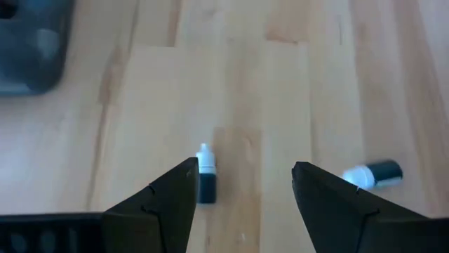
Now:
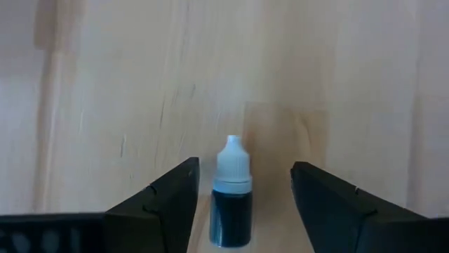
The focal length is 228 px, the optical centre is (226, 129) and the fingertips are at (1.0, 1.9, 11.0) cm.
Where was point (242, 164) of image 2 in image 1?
[210, 157]
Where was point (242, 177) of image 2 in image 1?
[209, 164]
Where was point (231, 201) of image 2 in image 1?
[206, 178]
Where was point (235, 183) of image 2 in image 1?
[205, 167]
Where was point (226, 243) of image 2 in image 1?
[201, 203]
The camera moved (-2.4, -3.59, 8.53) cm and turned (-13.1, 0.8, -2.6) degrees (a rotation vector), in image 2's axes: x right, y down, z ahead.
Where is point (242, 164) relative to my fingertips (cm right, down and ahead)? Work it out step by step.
Match in image 1: (210, 157)
Lens distortion: small
Without the rotation = (210, 157) rotated by (13.1, -0.8, 2.6) degrees = (207, 104)
Shift in y = 104 − 164 = -60 px
Pixels from centre = 104 − 129 = -25 px
Depth = (focal length × move down − pixels from centre × move ahead) ÷ shift = (228 × (-3.59) − (-25) × 8.53) ÷ (-60) = (-818.52 − (-213.25)) ÷ (-60) = -605.27 ÷ (-60) = 10.1 cm
Right of the camera = (x − centre x) × depth ÷ focal length = (242 − 226) × 10.1 ÷ 228 = 0.7 cm
Down from the camera = (y − centre y) × depth ÷ focal length = (164 − 129) × 10.1 ÷ 228 = 1.6 cm
Offset = (right, down, depth) − fingertips = (0.7, 1.6, 10.1) − (1.0, 1.9, 11.0) = (-0.3, -0.3, -0.9) cm
Is that point where the fingertips would close? yes
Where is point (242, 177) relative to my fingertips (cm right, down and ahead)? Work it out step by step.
Match in image 1: (209, 164)
Lens distortion: small
Without the rotation = (209, 164) rotated by (13.1, -0.8, 2.6) degrees = (206, 111)
Shift in y = 111 − 177 = -66 px
Pixels from centre = 111 − 129 = -18 px
Depth = (focal length × move down − pixels from centre × move ahead) ÷ shift = (228 × (-3.59) − (-18) × 8.53) ÷ (-66) = (-818.52 − (-153.54)) ÷ (-66) = -664.98 ÷ (-66) = 10.1 cm
Right of the camera = (x − centre x) × depth ÷ focal length = (242 − 226) × 10.1 ÷ 228 = 0.7 cm
Down from the camera = (y − centre y) × depth ÷ focal length = (177 − 129) × 10.1 ÷ 228 = 2.1 cm
Offset = (right, down, depth) − fingertips = (0.7, 2.1, 10.1) − (1.0, 1.9, 11.0) = (-0.3, 0.2, -0.9) cm
Is that point where the fingertips would close? yes
